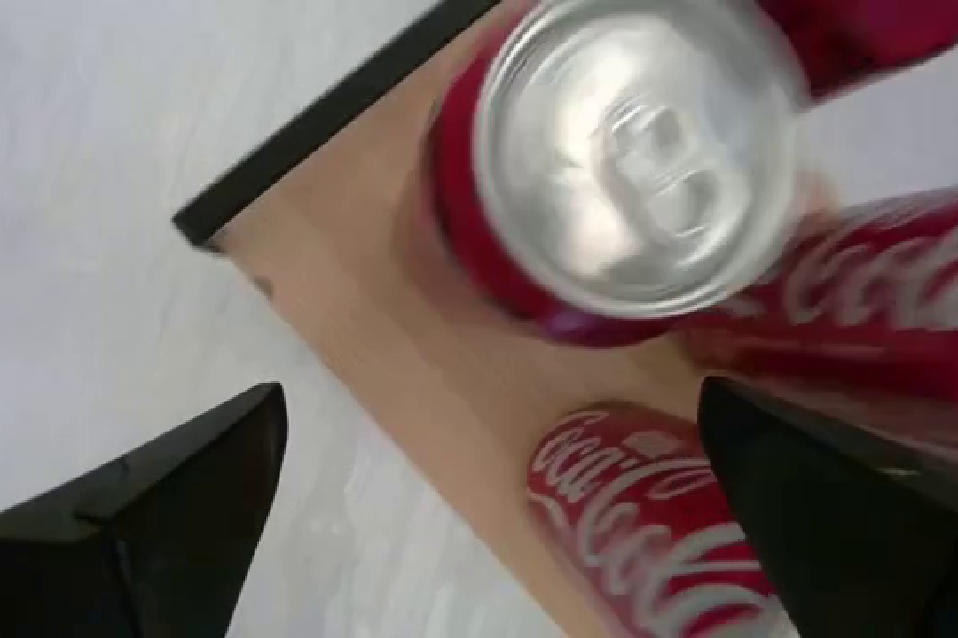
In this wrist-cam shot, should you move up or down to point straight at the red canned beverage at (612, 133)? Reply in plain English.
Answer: Up, as the camera sees it.
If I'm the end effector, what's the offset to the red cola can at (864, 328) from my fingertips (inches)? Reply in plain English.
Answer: 3.6 in right, 0.2 in up and 1.2 in forward in the hand's frame.
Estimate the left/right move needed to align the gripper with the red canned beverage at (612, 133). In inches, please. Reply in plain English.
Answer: 0.6 in right or so.
